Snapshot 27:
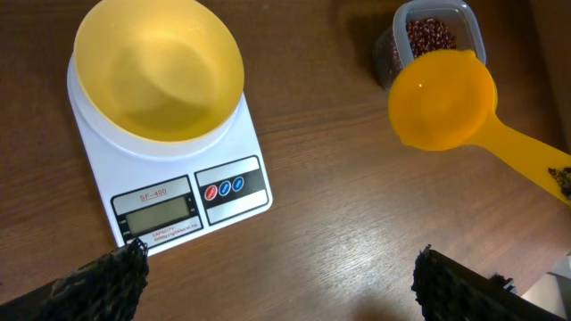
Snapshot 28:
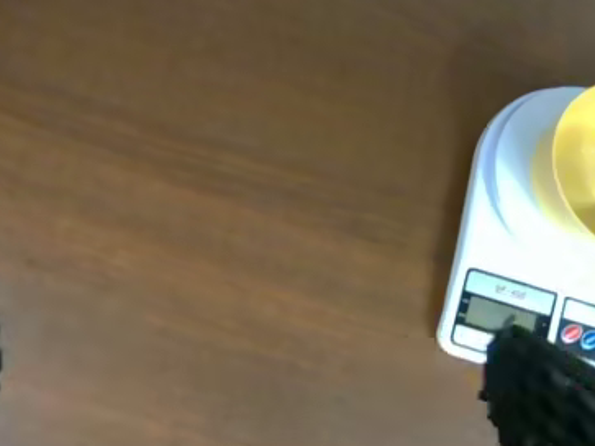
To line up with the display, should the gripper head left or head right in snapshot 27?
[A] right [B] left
B
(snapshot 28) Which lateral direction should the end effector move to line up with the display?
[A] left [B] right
B
